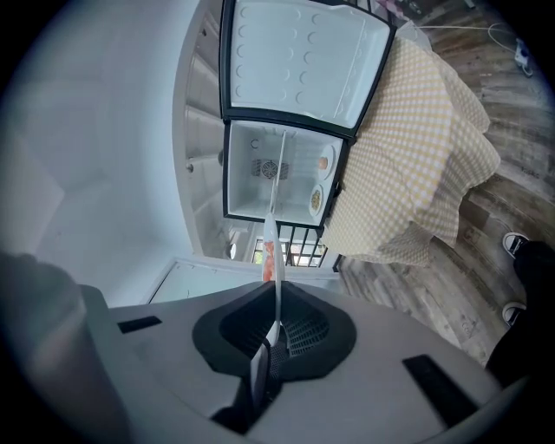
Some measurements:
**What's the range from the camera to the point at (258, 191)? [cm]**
72.3 cm.

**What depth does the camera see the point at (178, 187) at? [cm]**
129.1 cm.

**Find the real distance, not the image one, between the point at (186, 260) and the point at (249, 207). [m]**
1.682 m.

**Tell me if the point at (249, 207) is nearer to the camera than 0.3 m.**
No.

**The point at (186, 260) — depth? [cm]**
162.8 cm.

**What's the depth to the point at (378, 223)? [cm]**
30.3 cm.

